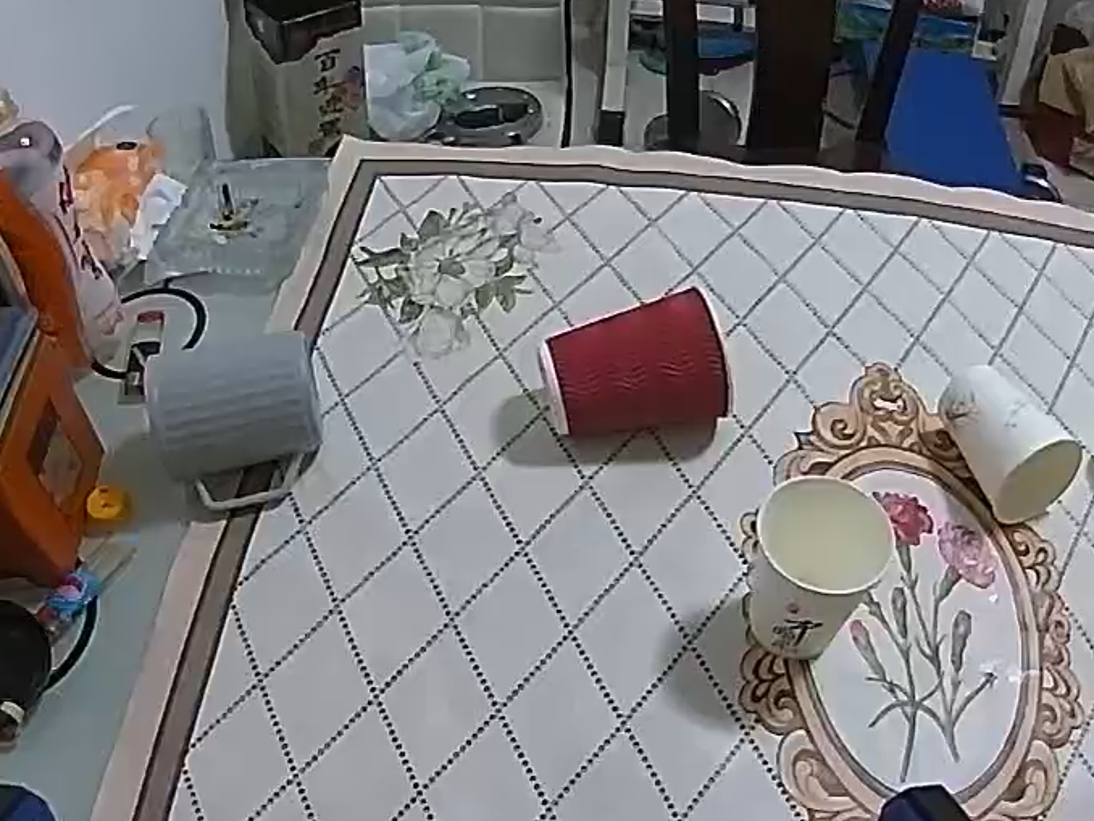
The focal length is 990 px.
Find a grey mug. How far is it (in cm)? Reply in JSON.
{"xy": [231, 402], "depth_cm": 58.8}
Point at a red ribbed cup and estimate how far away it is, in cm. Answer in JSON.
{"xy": [654, 365], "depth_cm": 58.7}
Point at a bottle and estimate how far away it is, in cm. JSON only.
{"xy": [34, 162], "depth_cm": 58.1}
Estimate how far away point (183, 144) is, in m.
0.82
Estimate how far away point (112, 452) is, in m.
0.67
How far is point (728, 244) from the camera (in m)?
0.75
